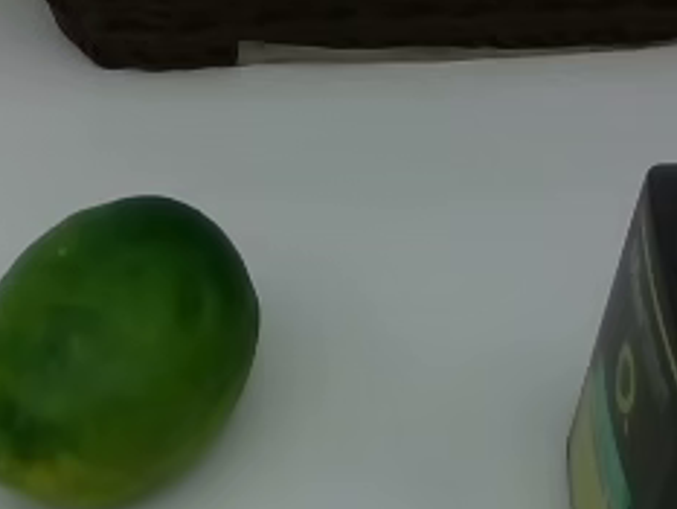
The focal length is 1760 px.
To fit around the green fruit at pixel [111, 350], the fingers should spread 6.3 centimeters.
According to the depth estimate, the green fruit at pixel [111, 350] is 39.2 centimeters from the camera.
